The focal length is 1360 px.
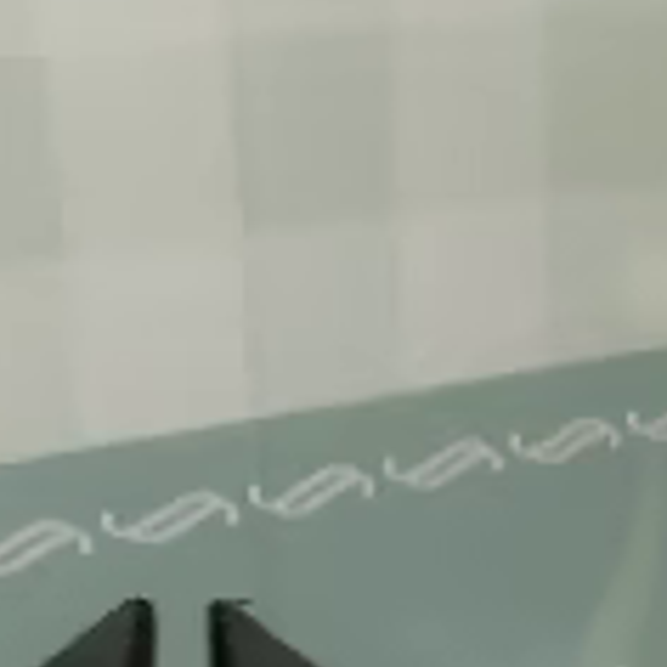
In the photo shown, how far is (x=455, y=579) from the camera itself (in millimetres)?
336

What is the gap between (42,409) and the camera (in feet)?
0.927

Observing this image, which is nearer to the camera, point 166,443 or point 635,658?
point 166,443

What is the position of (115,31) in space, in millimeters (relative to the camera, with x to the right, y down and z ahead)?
(-44, -61, 278)

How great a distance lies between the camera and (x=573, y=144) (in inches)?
13.08

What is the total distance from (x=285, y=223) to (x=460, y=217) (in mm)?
45

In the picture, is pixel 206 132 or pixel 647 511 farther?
pixel 647 511

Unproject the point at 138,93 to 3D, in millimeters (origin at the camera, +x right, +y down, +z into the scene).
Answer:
(-40, -50, 282)

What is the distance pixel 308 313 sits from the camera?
0.308 metres

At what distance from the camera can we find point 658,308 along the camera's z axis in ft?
1.153

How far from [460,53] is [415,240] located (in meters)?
0.043

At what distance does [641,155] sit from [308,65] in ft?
0.301

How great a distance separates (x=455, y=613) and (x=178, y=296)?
110 mm

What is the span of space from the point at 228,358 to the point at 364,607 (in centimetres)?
7.2

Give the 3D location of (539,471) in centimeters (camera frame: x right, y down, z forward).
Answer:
(5.1, 3.5, 34.3)

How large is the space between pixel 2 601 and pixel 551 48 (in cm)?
17.7

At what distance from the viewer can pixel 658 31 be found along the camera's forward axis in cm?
33.8

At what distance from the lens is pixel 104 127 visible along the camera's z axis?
0.280 meters

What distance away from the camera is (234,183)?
0.968ft

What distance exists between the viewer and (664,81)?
341 millimetres
